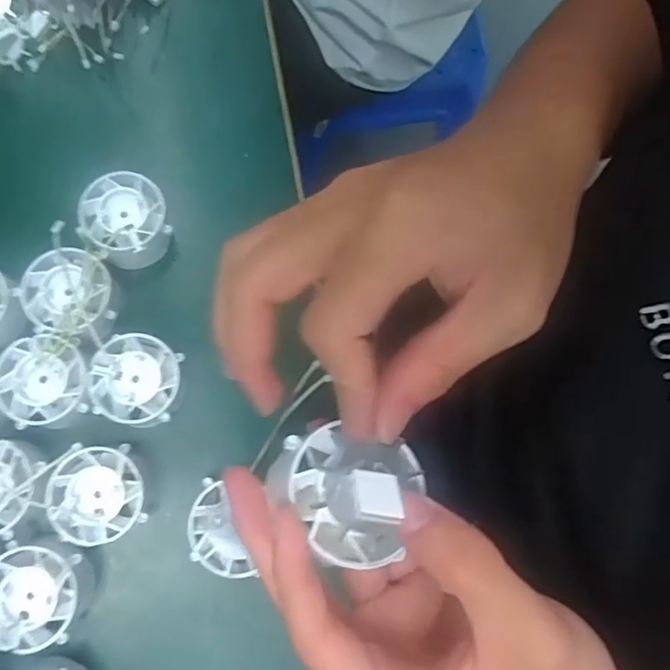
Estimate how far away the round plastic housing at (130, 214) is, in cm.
35.0
